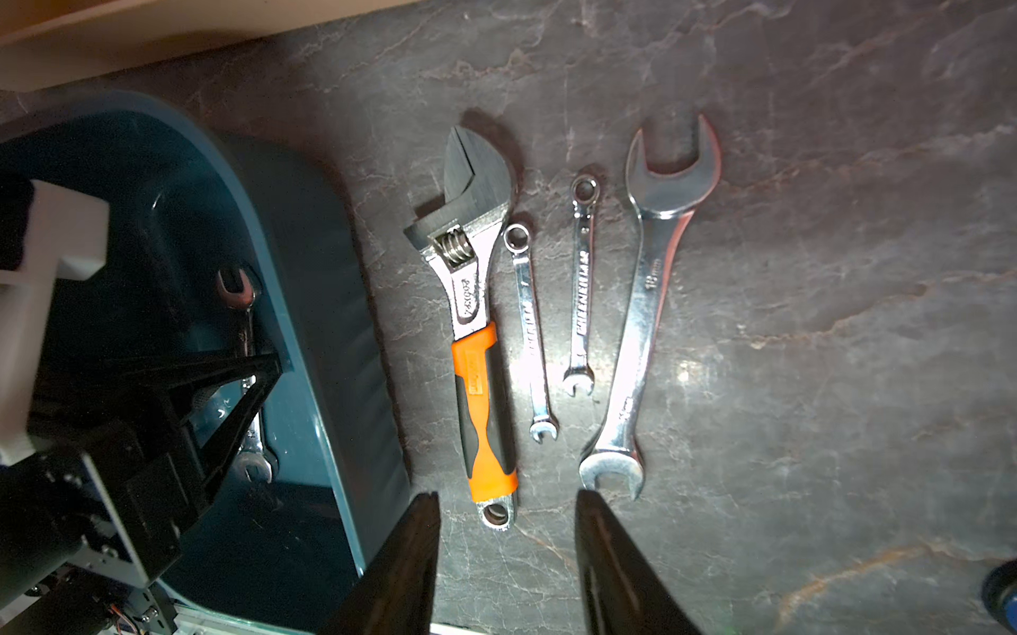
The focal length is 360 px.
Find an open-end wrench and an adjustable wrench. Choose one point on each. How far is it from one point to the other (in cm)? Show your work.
Open-end wrench: pixel (584, 186), depth ~ 15.4 cm
Adjustable wrench: pixel (453, 236), depth ~ 16.3 cm
Offset across the image ~ 6.0 cm
Depth offset = 16.3 - 15.4 = 0.9 cm
Total distance = sqrt(offset across the image**2 + depth offset**2) = sqrt(6.0**2 + 0.9**2) = 6.1 cm
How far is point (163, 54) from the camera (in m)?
0.174
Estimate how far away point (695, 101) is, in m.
0.136
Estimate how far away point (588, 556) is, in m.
0.082
